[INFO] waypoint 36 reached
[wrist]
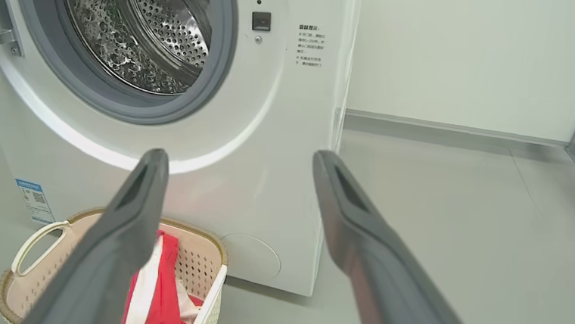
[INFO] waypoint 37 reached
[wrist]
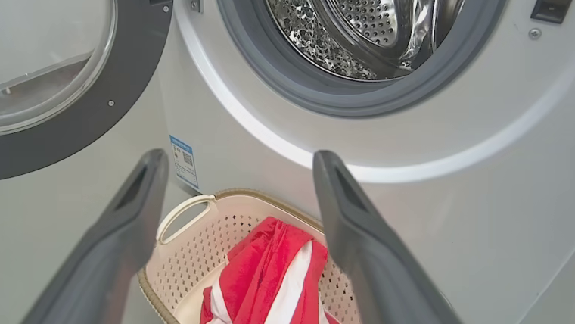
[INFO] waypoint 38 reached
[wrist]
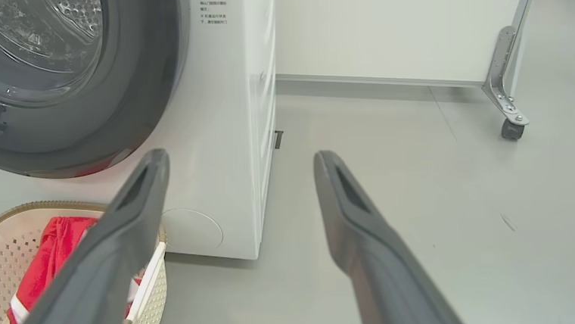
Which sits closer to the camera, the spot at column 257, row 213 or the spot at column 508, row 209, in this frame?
The spot at column 257, row 213
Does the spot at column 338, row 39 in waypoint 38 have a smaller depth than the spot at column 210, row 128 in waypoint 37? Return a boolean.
False
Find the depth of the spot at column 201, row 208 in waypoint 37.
55.4 cm
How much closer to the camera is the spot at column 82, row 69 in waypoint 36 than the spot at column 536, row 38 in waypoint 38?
107.7 cm
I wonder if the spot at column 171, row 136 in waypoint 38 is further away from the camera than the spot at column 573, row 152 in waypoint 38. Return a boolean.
False
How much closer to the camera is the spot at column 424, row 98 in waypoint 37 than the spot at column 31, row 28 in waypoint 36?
8.9 cm
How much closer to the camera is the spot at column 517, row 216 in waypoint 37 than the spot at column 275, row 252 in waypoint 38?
29.4 cm
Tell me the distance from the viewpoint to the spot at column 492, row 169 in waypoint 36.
105.9 cm
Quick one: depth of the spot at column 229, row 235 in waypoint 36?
59.4 cm
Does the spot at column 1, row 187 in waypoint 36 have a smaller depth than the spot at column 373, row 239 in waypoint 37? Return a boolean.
False
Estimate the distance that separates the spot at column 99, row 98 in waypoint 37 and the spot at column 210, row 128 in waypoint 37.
18.3 cm
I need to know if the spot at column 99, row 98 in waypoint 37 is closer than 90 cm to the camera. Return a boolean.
True
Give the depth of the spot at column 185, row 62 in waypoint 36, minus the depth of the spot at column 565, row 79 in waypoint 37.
56.1 cm
